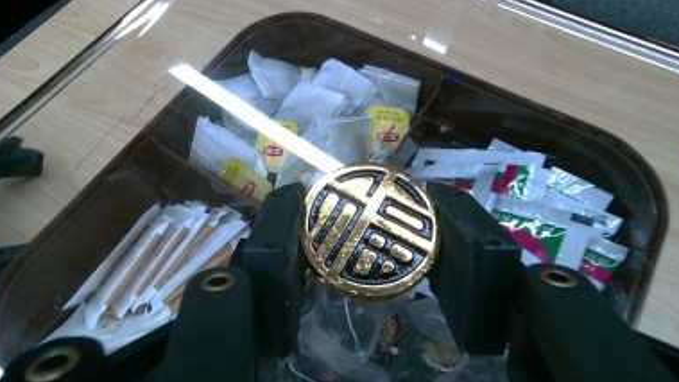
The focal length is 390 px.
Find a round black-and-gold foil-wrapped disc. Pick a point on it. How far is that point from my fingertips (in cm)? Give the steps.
Where the fingertips would meet: at (363, 207), depth ~ 11.2 cm
Round black-and-gold foil-wrapped disc: at (368, 228), depth ~ 8.8 cm
Forward = object depth - fingertip depth = 8.8 - 11.2 = -2.4 cm
Right of the fingertips ~ -0.1 cm
Down from the fingertips ~ 0.3 cm
Straight-line distance = sqrt(forward**2 + right**2 + down**2) = sqrt((-2.4)**2 + (-0.1)**2 + 0.3**2) = 2.4 cm
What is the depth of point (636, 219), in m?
0.190
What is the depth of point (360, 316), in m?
0.172
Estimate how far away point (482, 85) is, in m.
0.220
